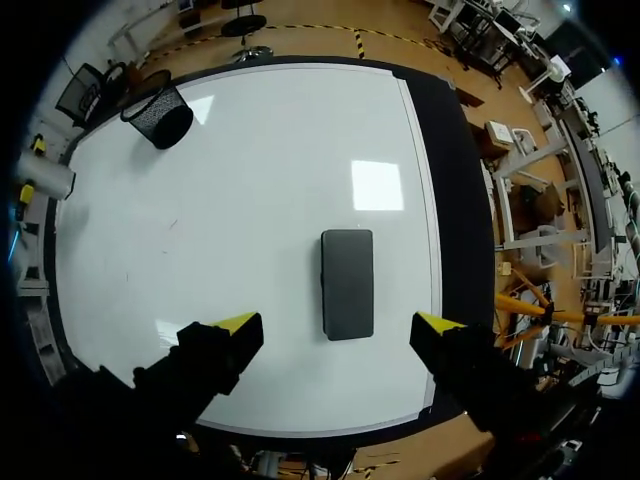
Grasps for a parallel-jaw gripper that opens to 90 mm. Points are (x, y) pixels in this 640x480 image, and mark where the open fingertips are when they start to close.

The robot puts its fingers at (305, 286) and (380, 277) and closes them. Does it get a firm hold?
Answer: Yes

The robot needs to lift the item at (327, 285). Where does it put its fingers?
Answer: [[310, 285], [375, 281]]

